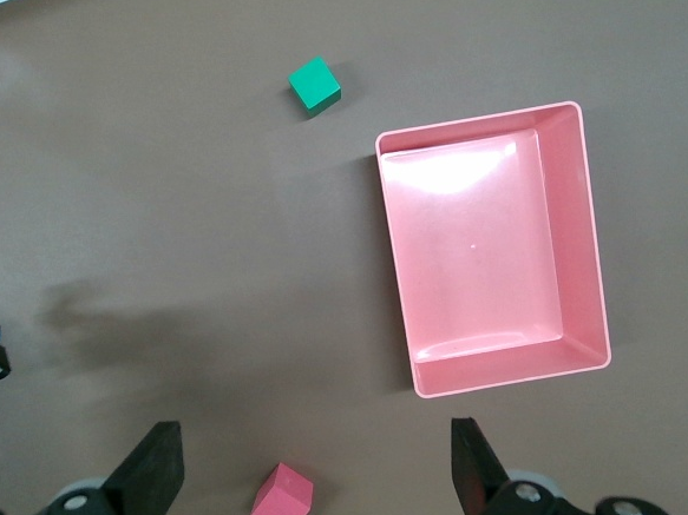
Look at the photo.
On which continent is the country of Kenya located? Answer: Kenya is located in Africa.
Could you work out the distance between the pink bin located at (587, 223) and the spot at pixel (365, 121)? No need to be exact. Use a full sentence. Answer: The distance from the pink bin located at (587, 223) to the spot at pixel (365, 121) is 31 centimeters.
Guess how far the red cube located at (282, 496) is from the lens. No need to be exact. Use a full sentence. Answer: The distance from the camera to the red cube located at (282, 496) comes out to 60 centimeters.
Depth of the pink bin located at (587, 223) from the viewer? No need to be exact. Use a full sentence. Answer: The image puts the pink bin located at (587, 223) at a depth of 55 centimeters.
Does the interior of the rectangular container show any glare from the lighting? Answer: Yes, bright reflected glare.
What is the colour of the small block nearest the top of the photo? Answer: Green.
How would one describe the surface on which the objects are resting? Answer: A plain, smooth grey surface.
